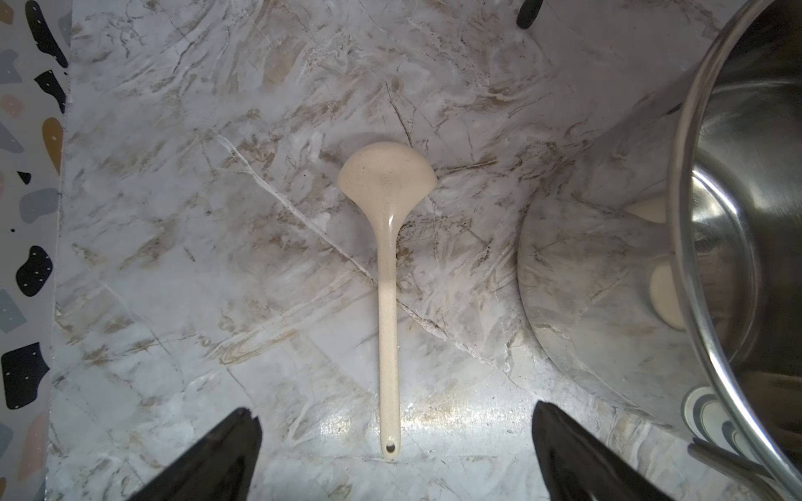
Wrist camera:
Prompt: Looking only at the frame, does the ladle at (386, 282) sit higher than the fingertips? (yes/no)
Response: yes

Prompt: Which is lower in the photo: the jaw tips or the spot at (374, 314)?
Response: the jaw tips

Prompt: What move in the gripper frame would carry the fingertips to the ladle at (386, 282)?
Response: left: 0.3 inches, down: 1.4 inches and forward: 5.7 inches

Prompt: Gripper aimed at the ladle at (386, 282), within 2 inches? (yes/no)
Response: yes

